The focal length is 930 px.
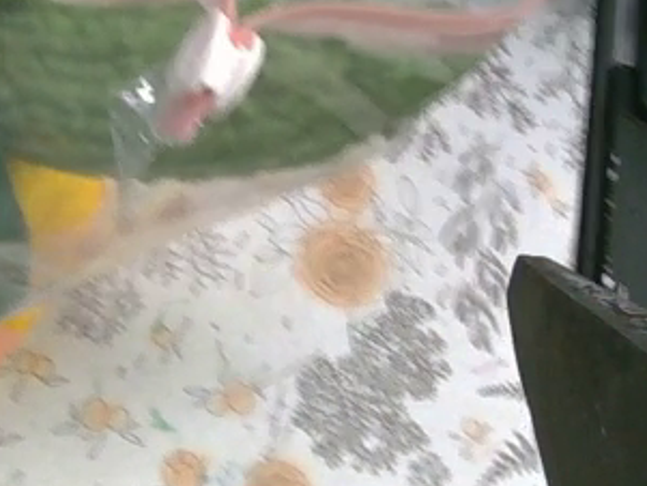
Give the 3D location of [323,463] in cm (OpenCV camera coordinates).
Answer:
(-0.1, 9.1, 39.8)

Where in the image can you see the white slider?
(213, 67)

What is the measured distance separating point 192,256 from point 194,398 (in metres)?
0.063

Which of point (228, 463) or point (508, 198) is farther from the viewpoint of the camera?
point (508, 198)

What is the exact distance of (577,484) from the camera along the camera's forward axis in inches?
4.93

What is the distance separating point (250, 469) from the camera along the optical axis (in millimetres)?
391

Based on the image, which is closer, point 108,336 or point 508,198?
point 108,336

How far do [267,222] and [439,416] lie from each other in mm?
114

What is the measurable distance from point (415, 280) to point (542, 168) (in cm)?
9.2

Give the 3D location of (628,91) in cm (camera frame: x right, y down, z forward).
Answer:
(15.8, -8.0, 49.0)

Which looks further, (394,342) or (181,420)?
(394,342)

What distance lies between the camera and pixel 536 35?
0.496 metres

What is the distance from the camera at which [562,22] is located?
0.503 meters

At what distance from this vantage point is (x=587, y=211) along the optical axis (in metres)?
0.468

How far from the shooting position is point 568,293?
129mm

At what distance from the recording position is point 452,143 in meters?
0.463

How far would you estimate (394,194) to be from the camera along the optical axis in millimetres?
447

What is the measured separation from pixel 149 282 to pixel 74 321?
37 millimetres
